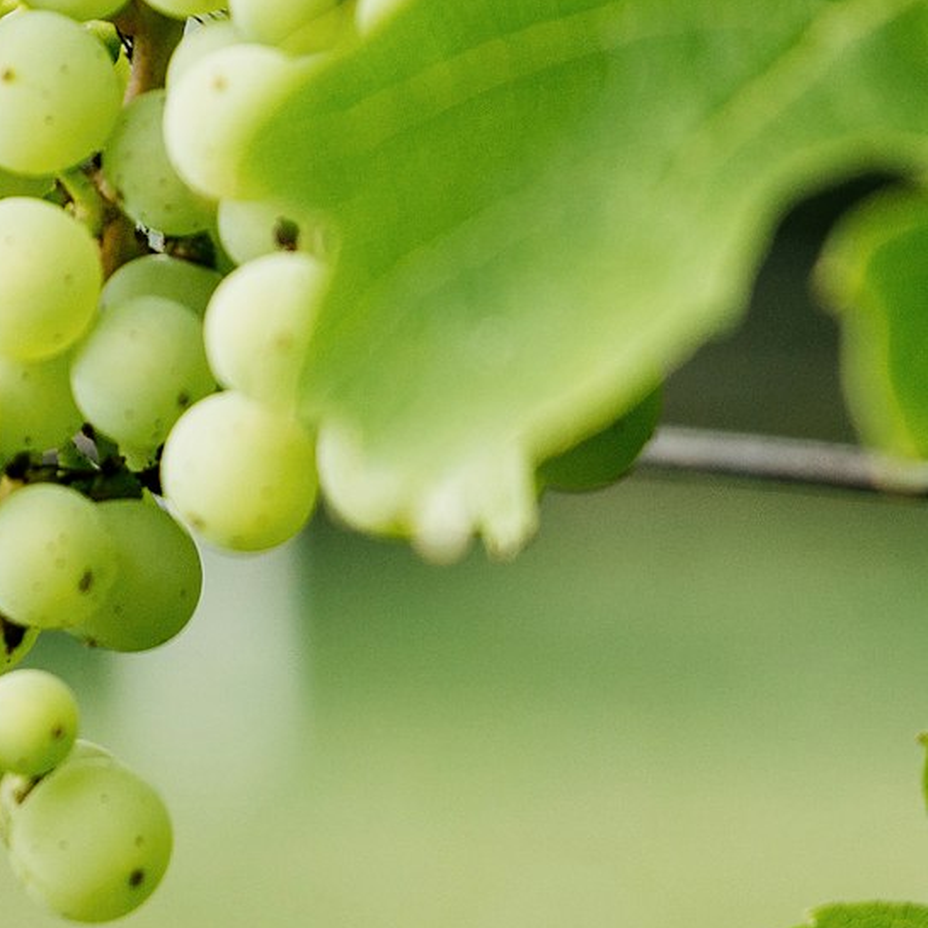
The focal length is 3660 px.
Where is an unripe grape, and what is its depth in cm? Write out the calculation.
Pixel: (89, 842)
Opposite edges: (26, 889), (157, 796)
Apparent size = sqrt((157 - 26)^2 + (889 - 796)^2) = 161 px
True size ≈ 1.4 cm
Depth = focal length * true size / apparent size = 3660 * 1.4 / 161 = 31.8 cm
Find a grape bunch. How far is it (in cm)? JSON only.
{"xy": [79, 148], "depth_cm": 30.4}
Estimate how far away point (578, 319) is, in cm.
24.5
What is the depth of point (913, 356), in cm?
25.5
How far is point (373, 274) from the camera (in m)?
0.252
